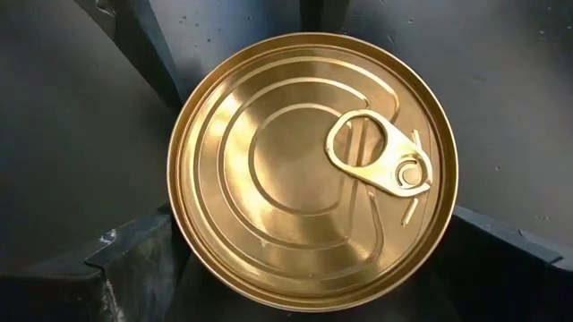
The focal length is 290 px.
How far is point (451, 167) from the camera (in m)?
0.081
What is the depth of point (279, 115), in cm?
8.7
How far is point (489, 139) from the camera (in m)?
0.117
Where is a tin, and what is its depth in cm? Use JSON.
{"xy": [313, 160], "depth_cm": 8.4}
